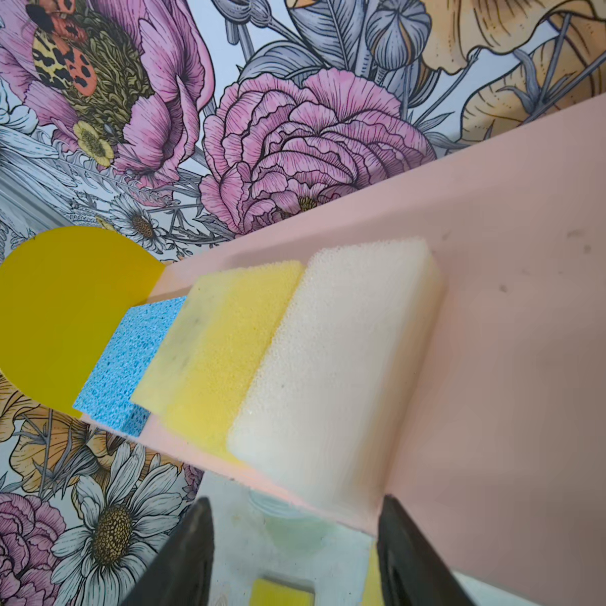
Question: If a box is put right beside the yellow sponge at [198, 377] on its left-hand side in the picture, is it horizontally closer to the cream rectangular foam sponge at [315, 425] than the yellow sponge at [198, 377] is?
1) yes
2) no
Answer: 2

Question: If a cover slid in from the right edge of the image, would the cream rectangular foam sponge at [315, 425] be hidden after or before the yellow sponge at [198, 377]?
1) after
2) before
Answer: 2

